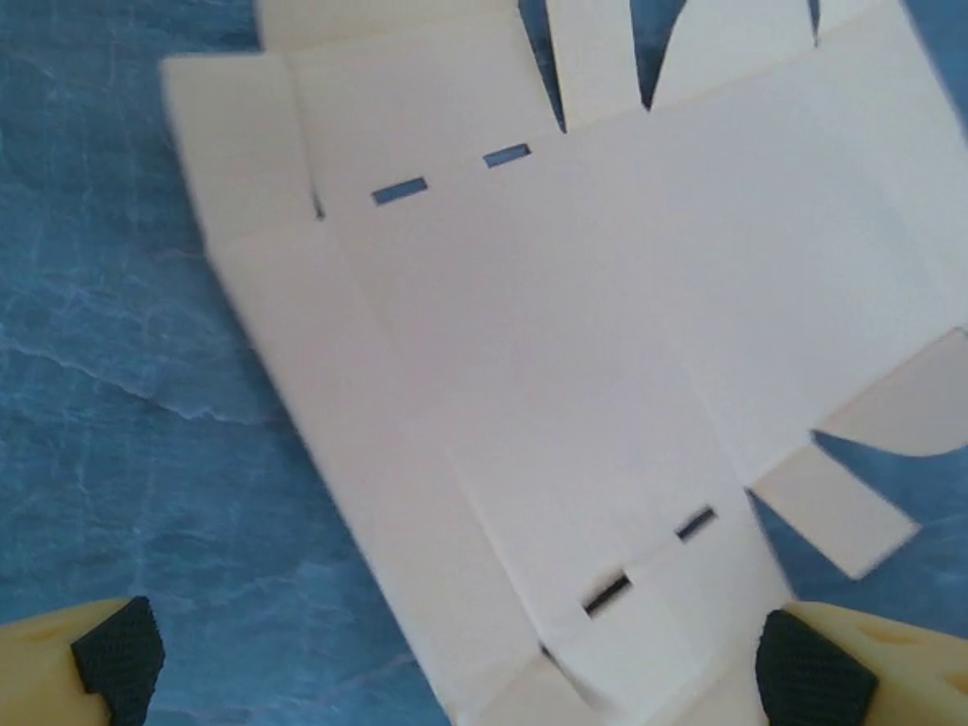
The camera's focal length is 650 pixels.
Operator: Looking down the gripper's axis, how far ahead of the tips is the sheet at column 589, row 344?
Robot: 15.0 centimeters
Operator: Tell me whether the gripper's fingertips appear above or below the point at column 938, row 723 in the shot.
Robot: Above
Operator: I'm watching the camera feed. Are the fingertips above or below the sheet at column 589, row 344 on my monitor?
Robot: Below
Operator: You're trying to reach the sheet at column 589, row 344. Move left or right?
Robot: Right
